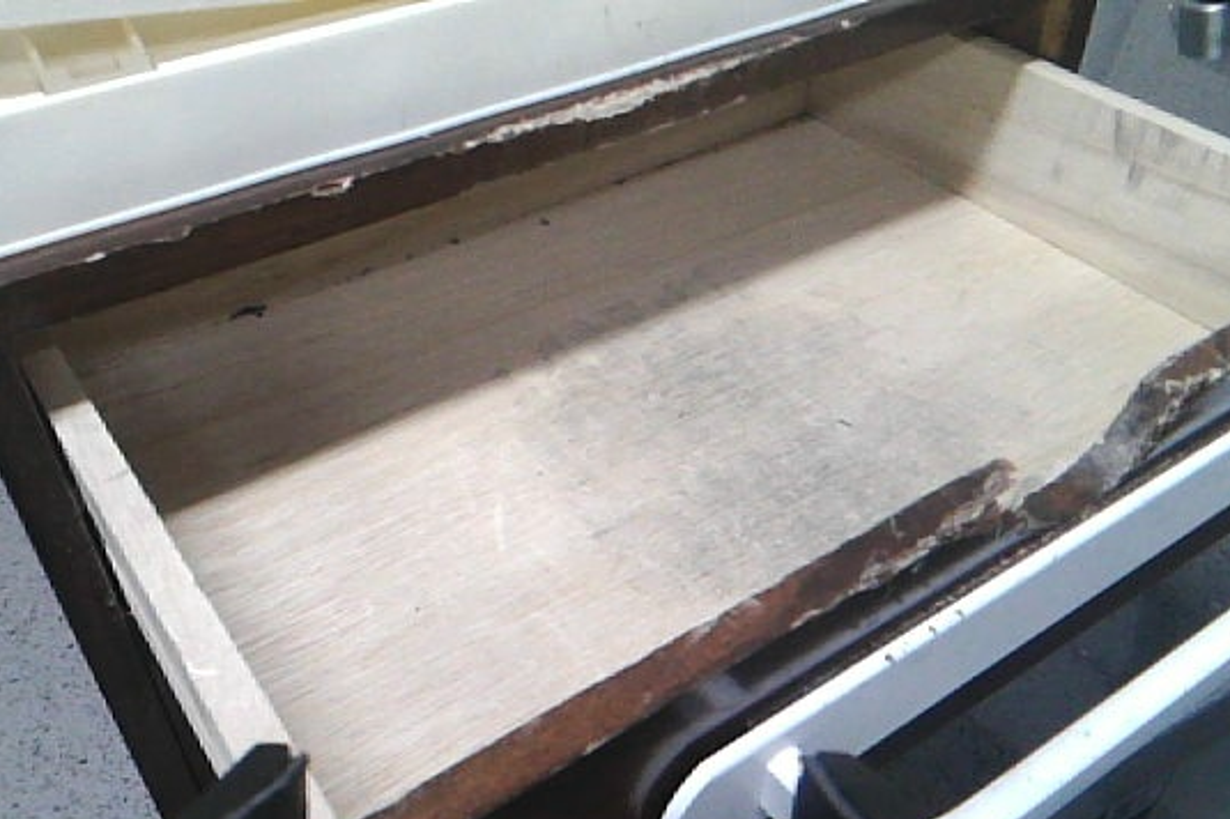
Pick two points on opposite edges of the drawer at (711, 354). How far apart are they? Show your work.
Actual span ≈ 34.8 cm
Endpoints: (142, 759), (1091, 86)
Span in the image = √((1091 - 142)² + (759 - 86)²) = 1163 px
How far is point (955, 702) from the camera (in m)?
0.244
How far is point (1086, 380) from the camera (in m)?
0.342
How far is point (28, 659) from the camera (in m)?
0.421
